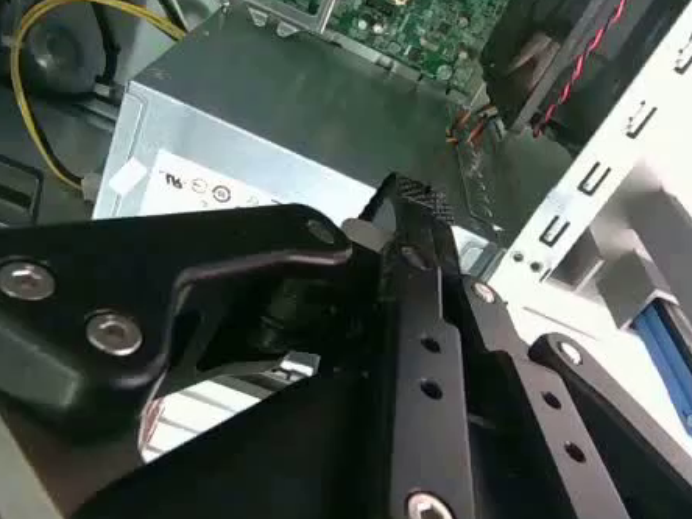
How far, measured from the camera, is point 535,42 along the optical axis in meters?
0.219

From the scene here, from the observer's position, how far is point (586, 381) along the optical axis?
10.7 centimetres

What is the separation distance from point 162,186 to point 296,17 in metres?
0.132

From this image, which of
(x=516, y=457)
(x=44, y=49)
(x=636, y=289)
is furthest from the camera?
(x=636, y=289)

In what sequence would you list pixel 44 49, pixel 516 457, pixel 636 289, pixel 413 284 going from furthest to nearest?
pixel 636 289
pixel 44 49
pixel 413 284
pixel 516 457

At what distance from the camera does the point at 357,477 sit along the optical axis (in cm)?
7.3

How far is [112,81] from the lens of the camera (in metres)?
0.359

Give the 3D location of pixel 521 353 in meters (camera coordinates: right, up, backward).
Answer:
(0.032, -0.017, -0.111)

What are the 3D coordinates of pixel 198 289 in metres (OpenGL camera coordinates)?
(-0.021, -0.004, -0.090)

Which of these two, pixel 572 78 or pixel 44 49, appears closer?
pixel 572 78

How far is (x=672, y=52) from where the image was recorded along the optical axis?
6.61 inches

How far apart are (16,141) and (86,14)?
0.273 ft

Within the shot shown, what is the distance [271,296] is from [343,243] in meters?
0.017

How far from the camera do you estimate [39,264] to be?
77 mm

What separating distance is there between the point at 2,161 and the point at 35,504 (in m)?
0.203

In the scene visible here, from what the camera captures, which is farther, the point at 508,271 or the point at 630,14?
the point at 508,271

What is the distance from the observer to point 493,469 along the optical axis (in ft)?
0.273

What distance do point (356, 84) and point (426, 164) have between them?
0.067 m

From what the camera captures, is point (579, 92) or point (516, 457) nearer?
point (516, 457)

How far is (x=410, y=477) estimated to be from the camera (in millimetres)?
67

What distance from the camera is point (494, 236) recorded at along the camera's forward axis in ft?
0.745

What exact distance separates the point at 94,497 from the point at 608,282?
15.70 inches

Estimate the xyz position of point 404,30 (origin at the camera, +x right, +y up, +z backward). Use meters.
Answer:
(0.031, 0.120, -0.322)
